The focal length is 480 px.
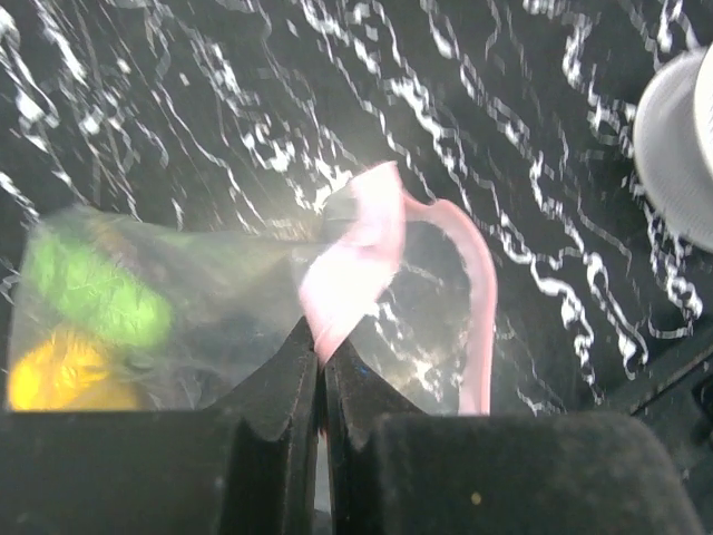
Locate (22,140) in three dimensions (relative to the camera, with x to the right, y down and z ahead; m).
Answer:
(-0.260, -0.099, 0.358)

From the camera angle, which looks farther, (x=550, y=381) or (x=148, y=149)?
(x=550, y=381)

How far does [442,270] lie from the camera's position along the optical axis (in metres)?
0.411

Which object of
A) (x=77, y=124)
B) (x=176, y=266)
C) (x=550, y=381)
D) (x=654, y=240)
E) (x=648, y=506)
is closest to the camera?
(x=648, y=506)

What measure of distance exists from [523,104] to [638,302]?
0.675 feet

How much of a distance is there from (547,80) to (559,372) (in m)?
0.263

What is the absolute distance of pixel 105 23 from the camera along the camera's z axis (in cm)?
38.1

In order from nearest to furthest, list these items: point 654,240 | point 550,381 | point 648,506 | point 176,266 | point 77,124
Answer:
point 648,506 < point 176,266 < point 77,124 < point 550,381 < point 654,240

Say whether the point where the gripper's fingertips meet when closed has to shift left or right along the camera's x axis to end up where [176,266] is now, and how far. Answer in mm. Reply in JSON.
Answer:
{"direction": "left", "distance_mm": 120}

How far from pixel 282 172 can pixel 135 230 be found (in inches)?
4.90

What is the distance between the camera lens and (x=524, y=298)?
1.385 ft

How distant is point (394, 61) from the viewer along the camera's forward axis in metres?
0.425

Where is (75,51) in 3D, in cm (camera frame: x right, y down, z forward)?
(-22.7, -17.4, 37.4)

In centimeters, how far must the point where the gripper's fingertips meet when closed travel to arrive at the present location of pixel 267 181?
26.6

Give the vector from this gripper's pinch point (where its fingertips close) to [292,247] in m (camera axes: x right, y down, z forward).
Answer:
(-0.040, -0.035, 0.234)

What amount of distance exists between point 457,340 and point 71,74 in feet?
1.249

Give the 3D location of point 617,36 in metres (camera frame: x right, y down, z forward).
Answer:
(0.248, -0.220, 0.471)

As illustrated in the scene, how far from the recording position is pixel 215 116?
389mm

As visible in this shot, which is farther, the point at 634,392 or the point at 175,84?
the point at 634,392

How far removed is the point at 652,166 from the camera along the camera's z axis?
453 mm

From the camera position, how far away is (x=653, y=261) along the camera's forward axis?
1.477 feet

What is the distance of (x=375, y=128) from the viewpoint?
0.414 m

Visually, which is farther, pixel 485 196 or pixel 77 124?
pixel 485 196

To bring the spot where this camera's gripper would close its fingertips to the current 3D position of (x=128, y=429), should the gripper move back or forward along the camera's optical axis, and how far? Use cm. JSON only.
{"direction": "back", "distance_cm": 11.7}

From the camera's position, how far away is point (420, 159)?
418mm

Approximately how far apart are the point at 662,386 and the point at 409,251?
25.8 cm

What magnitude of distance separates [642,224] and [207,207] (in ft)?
1.267
